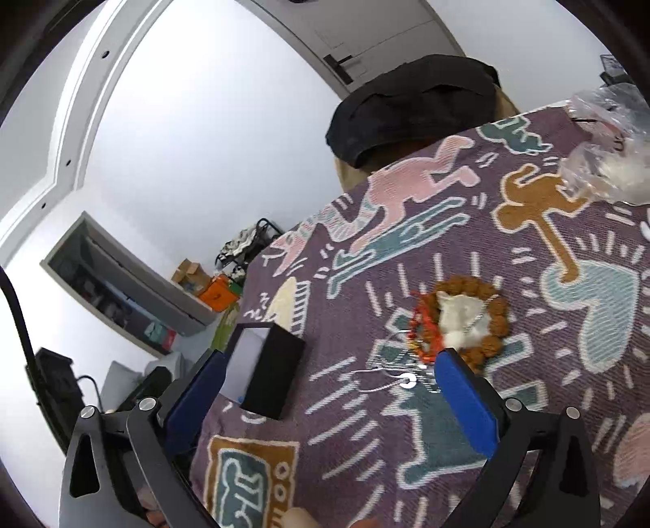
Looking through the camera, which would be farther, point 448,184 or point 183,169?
point 183,169

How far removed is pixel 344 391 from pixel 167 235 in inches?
99.20

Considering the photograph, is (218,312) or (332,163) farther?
(218,312)

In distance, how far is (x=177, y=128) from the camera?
134.9 cm

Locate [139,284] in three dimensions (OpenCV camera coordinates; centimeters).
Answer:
(-213.6, 5.4, 224.0)

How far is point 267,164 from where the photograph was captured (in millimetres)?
1616

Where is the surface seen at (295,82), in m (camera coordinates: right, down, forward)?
(-0.211, -1.222, 1.188)

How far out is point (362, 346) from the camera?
0.27m

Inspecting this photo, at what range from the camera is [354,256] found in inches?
15.05

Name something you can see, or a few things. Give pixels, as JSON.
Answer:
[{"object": "thin silver chain", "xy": [396, 376]}, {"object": "red-orange bracelet", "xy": [425, 329]}, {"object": "brown bead bracelet", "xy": [492, 325]}]

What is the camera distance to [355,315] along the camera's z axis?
306 millimetres

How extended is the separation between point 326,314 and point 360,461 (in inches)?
7.91

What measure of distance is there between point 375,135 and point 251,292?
466 mm

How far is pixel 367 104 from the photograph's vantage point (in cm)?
51.0

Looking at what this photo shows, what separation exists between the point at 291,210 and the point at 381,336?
177.8 cm

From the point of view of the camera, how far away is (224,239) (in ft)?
6.98

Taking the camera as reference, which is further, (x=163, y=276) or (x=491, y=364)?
(x=163, y=276)

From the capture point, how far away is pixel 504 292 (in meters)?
0.19
